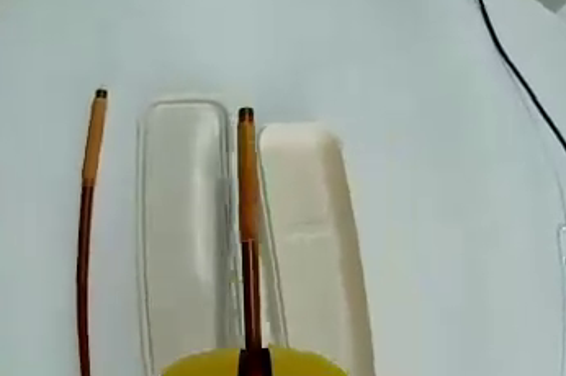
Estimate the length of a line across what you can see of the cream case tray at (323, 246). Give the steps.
Actual size ≈ 5.2 cm
Edge pixels: (271, 274), (360, 264)
Size in the image = √((360 − 271)² + (274 − 264)²) = 90 px
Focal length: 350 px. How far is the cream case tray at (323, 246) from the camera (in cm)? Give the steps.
Depth = focal length × actual size ÷ size in the image = 350 × 5.2 ÷ 90 = 20.2 cm
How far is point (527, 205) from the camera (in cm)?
26.2
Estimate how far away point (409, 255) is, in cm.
22.0
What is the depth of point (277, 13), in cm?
25.6
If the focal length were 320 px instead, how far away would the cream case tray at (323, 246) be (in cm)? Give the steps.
Depth = focal length × actual size ÷ size in the image = 320 × 5.2 ÷ 90 = 18.5 cm
